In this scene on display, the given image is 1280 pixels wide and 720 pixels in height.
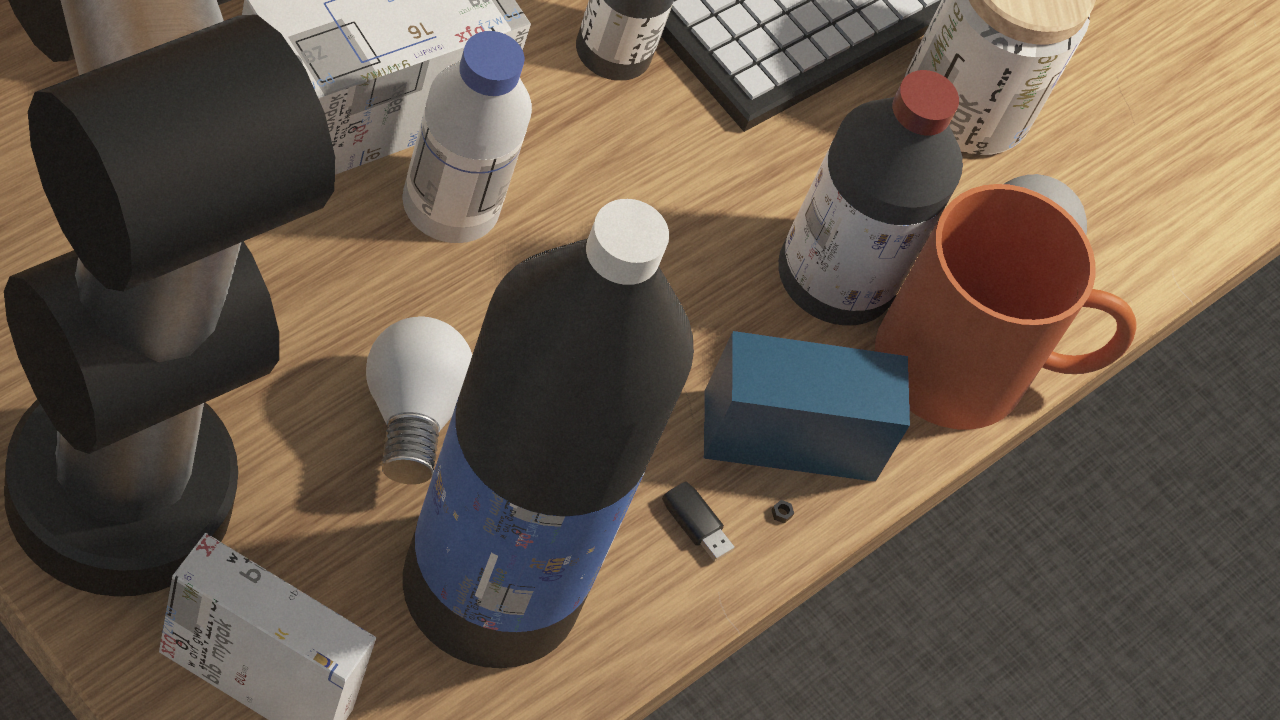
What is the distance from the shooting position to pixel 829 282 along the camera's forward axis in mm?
1439

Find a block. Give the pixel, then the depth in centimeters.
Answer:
(806, 406), 136.5 centimeters

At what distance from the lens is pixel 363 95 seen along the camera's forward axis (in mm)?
1393

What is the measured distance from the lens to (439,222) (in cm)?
142.6

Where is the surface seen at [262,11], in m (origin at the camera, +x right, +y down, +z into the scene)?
(-0.189, -0.175, 1.390)

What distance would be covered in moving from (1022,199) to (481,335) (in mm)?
375

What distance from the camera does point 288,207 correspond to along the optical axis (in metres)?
1.06

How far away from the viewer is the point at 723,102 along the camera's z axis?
1521 millimetres

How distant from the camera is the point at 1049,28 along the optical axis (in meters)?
1.45

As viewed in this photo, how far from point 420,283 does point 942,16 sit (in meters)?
0.32

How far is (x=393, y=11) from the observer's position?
4.622ft

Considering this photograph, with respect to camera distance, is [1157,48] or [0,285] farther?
[1157,48]

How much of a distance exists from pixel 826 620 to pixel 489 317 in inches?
53.35

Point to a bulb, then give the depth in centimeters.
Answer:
[416,391], 133.7 centimeters

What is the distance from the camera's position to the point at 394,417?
133.9cm

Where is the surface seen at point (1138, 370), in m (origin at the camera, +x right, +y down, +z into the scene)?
(0.481, 0.010, 2.673)

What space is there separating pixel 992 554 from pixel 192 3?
153.8 centimetres
